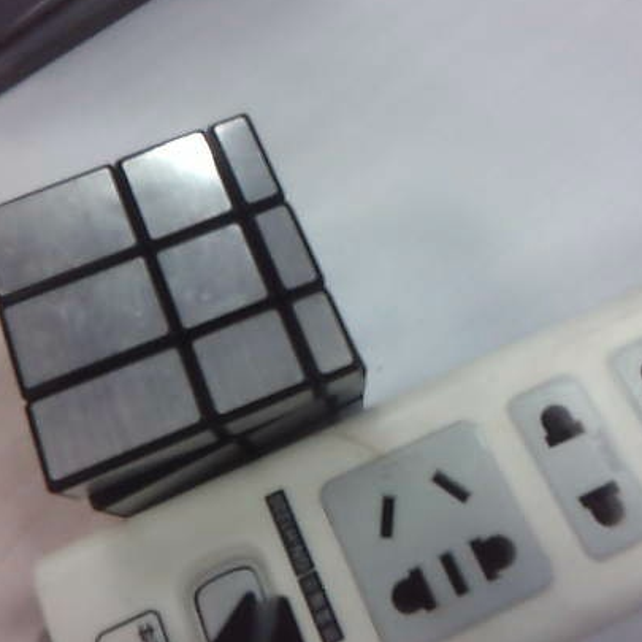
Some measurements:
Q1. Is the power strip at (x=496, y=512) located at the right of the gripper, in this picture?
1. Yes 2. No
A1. 1.

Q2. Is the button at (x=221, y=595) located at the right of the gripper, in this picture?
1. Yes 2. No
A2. 2.

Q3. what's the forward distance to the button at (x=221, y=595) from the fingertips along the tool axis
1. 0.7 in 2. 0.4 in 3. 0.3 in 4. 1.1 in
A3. 4.

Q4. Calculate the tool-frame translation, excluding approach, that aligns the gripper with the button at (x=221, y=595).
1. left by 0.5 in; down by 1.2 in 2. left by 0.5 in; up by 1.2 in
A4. 1.

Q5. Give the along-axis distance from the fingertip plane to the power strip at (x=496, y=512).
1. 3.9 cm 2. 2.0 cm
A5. 1.

